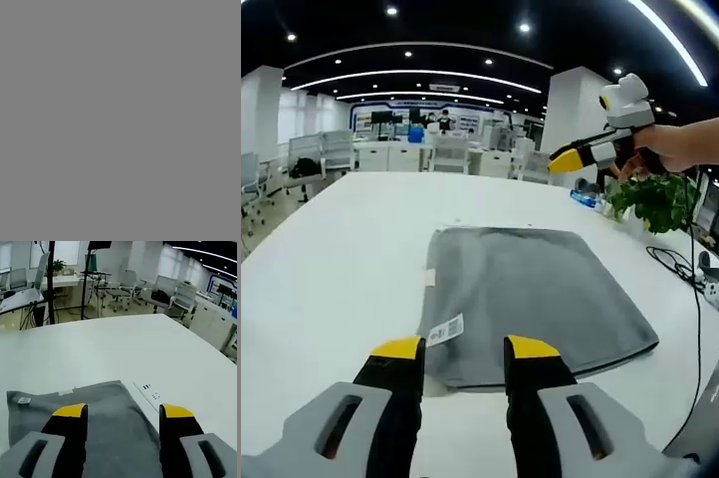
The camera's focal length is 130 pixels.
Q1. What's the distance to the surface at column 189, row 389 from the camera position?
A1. 15.8 in.

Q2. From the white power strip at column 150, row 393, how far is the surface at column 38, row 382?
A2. 13.0 in.

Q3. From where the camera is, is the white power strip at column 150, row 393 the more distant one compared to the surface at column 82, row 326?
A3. No.

